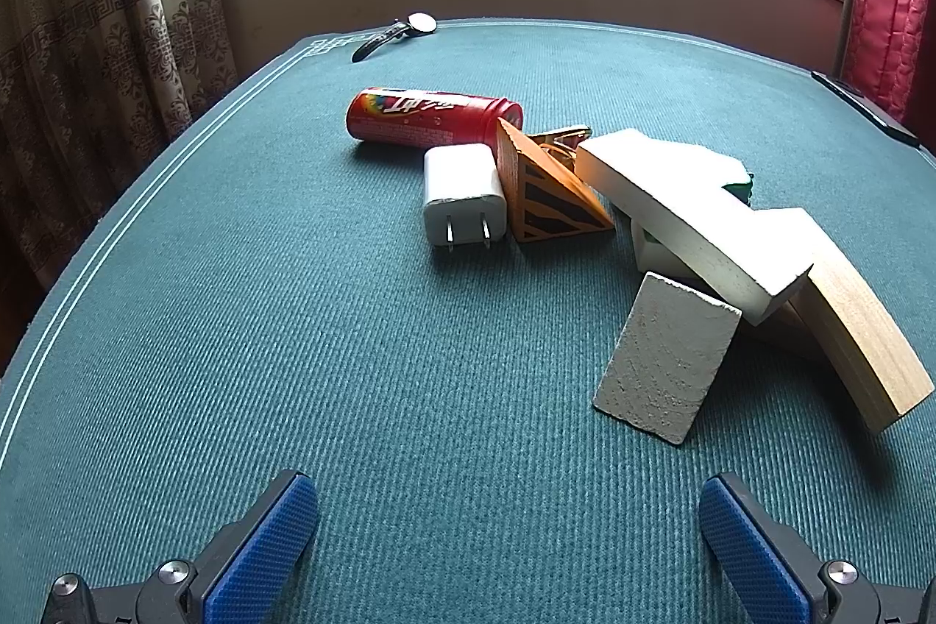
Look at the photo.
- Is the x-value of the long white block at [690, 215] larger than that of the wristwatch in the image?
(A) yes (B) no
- A
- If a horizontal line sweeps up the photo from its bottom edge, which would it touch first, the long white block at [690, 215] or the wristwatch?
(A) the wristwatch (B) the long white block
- B
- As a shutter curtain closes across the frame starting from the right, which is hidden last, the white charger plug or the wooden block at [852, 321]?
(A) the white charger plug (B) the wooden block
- A
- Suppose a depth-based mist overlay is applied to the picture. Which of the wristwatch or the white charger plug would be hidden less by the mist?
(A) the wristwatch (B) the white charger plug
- B
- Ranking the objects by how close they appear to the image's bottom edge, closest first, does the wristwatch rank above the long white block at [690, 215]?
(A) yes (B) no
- B
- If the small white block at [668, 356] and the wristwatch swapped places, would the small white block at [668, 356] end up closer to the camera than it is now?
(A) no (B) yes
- A
